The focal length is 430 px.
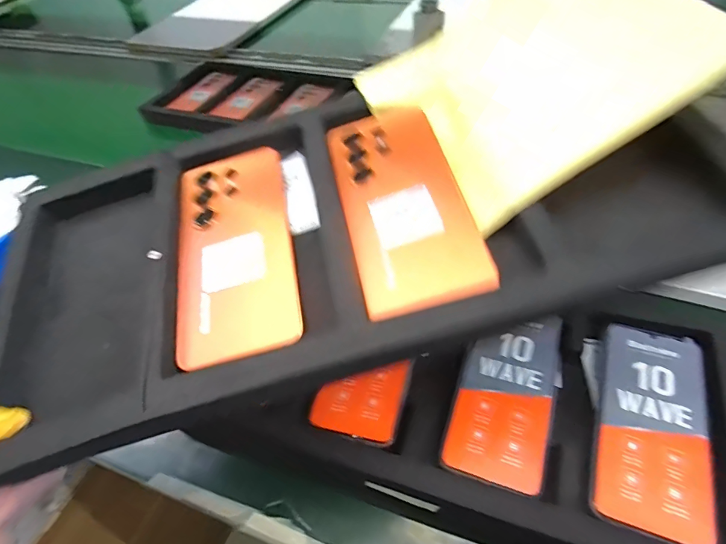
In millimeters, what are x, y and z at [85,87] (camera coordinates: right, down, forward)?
(-823, -548, 1290)

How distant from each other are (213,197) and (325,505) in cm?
27.2

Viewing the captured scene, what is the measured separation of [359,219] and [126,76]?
1329 mm

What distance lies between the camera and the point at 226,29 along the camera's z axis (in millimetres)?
1327

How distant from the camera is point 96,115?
132.9 centimetres

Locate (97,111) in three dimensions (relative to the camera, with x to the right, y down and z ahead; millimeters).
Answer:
(-807, -490, 1325)

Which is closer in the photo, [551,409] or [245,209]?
[245,209]

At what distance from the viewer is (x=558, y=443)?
0.336m

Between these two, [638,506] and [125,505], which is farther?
[125,505]

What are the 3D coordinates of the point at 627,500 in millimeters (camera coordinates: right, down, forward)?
(192, 165, 307)

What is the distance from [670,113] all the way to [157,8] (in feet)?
6.140

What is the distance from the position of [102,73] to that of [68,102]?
0.147 metres

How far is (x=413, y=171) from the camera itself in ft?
0.976

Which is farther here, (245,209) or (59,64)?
(59,64)

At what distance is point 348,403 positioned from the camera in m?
0.378

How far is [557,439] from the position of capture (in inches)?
13.33

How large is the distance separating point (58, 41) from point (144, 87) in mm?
238

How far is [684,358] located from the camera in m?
0.366

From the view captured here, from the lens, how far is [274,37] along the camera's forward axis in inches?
54.45

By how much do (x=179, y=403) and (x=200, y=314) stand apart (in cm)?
5.8

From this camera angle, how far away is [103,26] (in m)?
1.559

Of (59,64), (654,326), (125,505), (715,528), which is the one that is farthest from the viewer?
(59,64)

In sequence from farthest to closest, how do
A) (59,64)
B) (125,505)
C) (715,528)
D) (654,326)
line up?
1. (59,64)
2. (125,505)
3. (654,326)
4. (715,528)
